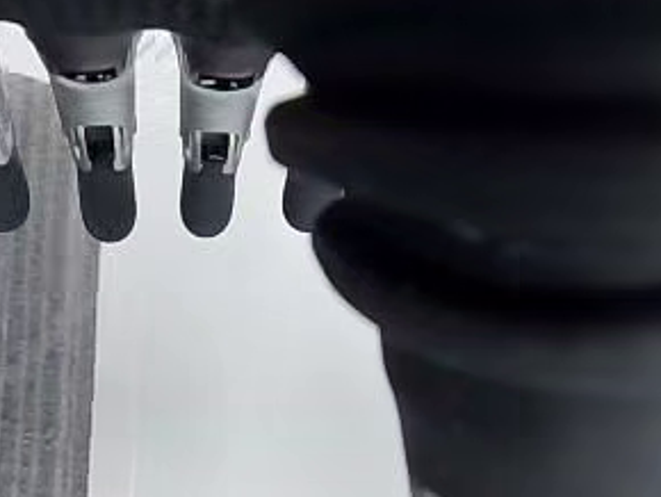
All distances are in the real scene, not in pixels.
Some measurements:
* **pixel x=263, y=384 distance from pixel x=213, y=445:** 9 cm
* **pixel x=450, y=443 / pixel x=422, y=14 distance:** 4 cm
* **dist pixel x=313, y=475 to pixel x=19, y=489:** 28 cm
